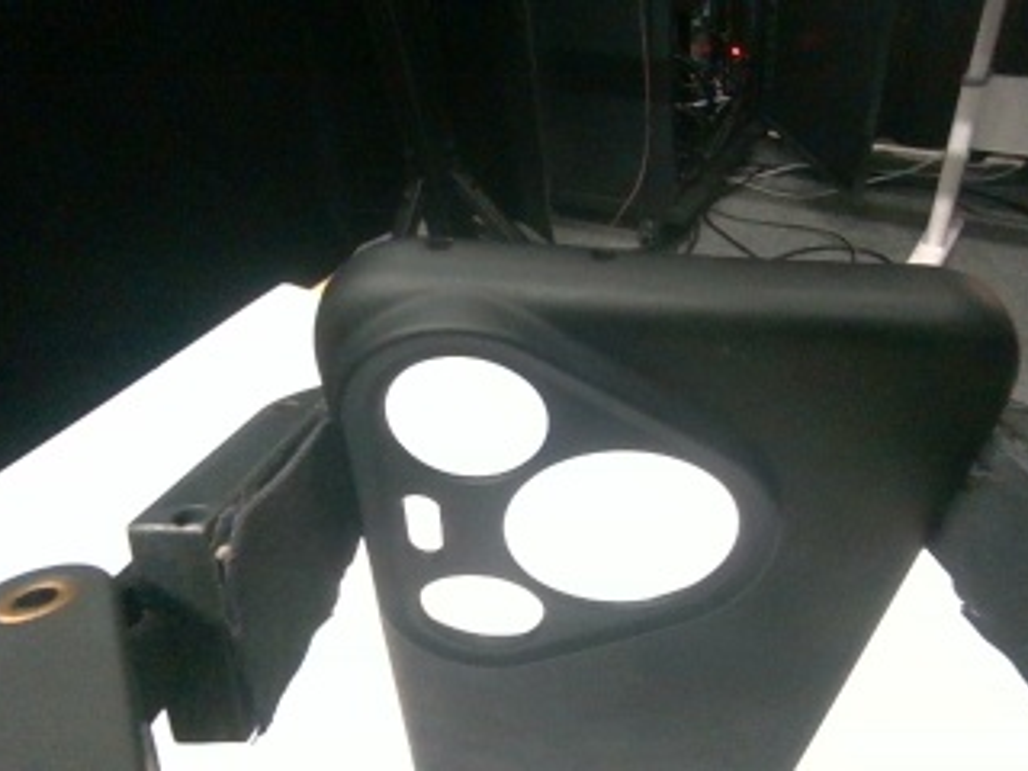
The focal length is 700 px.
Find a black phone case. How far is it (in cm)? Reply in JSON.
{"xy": [811, 377], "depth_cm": 7.4}
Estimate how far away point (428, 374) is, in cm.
7.4
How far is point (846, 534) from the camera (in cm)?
8.5
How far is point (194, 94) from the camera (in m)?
1.165
